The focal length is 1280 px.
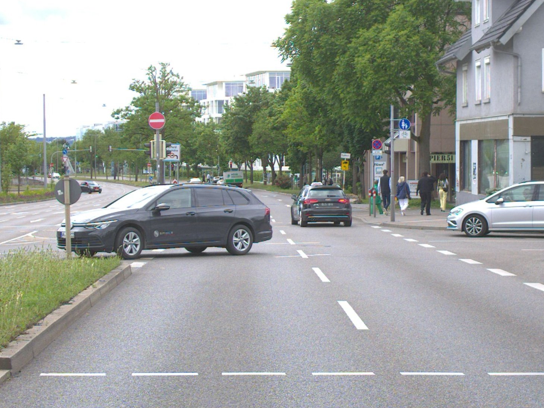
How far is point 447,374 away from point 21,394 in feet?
11.1

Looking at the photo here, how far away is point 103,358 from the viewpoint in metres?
11.0

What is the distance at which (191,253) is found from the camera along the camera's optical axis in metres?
26.9

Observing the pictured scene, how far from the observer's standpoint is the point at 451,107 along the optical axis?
6056cm

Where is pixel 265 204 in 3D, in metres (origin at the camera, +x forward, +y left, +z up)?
(26.31, 0.14, 0.00)

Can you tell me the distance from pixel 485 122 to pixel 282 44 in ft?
51.1

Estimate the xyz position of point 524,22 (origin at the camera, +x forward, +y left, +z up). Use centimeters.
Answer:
(4292, -848, 603)

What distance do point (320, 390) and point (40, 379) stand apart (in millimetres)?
2184

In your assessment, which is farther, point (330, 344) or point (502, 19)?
point (502, 19)

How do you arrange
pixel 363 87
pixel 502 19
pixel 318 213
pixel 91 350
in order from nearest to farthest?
pixel 91 350 < pixel 318 213 < pixel 502 19 < pixel 363 87

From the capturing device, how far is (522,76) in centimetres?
4390

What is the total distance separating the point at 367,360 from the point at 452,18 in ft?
165

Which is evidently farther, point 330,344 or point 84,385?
point 330,344

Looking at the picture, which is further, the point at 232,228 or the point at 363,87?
the point at 363,87

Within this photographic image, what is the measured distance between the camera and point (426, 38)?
57596 millimetres

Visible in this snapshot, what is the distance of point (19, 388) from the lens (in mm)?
9319

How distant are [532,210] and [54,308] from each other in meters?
23.6

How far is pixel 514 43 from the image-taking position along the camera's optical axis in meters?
43.0

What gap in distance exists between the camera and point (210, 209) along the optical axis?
83.8 ft

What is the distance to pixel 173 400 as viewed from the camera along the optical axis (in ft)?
29.2

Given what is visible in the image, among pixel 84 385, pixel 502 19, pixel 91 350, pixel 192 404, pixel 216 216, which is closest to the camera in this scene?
pixel 192 404

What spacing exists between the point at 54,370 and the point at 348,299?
667cm

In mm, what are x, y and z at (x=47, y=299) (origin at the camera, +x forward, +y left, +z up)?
(13451, 2365, -999)
